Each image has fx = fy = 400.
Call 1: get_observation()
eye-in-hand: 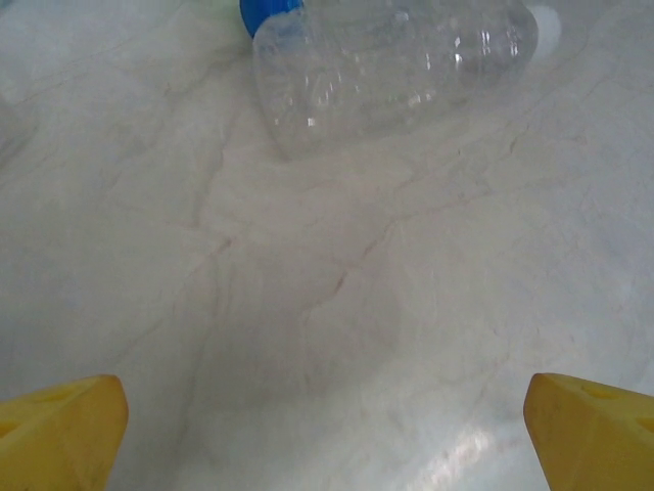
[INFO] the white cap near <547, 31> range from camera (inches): 8.2
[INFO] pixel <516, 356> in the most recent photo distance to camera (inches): 7.6
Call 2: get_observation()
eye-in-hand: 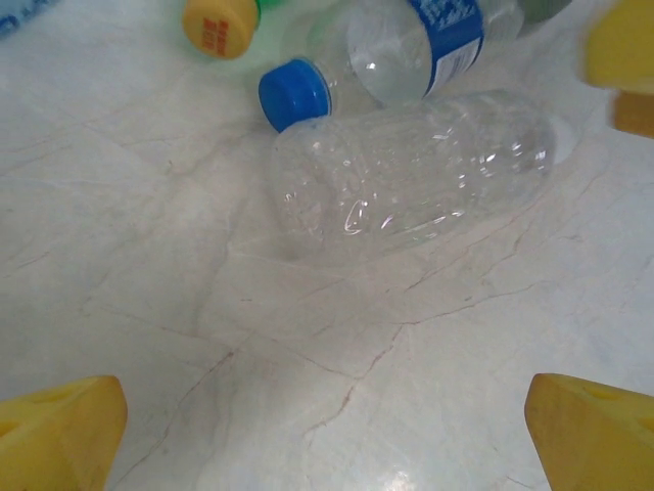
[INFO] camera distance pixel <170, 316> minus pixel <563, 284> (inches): -3.1
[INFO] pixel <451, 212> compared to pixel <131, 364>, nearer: pixel <131, 364>
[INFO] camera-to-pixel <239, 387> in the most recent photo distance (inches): 6.3
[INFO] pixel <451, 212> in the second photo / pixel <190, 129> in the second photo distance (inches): 4.9
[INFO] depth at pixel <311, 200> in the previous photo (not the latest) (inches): 7.7
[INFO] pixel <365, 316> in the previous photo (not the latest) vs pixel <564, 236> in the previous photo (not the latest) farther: pixel <564, 236> in the previous photo (not the latest)
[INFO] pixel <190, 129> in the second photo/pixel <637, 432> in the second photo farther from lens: pixel <190, 129> in the second photo
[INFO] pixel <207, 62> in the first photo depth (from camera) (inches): 8.2
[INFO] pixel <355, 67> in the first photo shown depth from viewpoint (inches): 6.6
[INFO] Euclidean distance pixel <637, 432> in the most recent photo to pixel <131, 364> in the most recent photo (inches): 5.9
